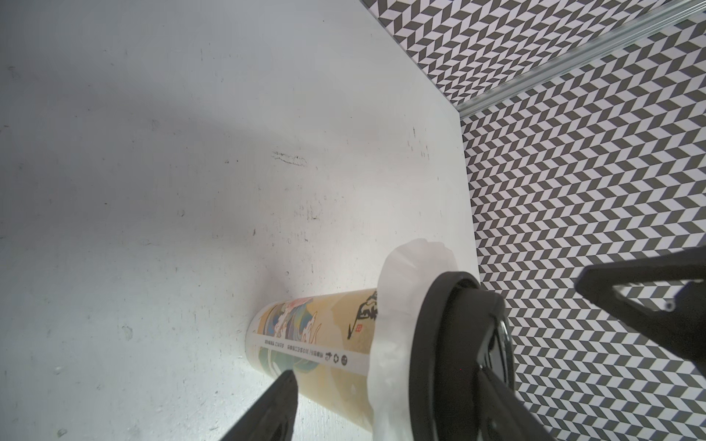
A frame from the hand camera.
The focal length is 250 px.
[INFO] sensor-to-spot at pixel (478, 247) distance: 798mm.
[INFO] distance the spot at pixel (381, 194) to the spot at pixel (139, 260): 306mm.
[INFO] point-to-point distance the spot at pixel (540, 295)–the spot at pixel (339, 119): 711mm.
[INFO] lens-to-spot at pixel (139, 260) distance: 166mm.
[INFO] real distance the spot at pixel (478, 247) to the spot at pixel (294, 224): 694mm.
